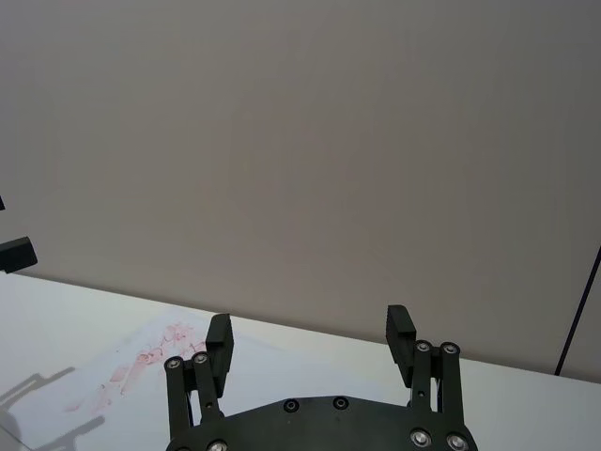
the spot at pixel (x=74, y=146) distance from lens	17.6 inches.
Distance (the spot at pixel (x=176, y=413), the spot at pixel (x=299, y=148))	11.6 inches.
the spot at pixel (x=146, y=83) distance to camera	15.2 inches.
depth reading for the spot at pixel (x=277, y=352)	16.8 inches.
range offset the spot at pixel (x=576, y=74) behind the spot at pixel (x=176, y=413)	6.7 inches.
the spot at pixel (x=299, y=148) depth (from camera)	14.8 inches.
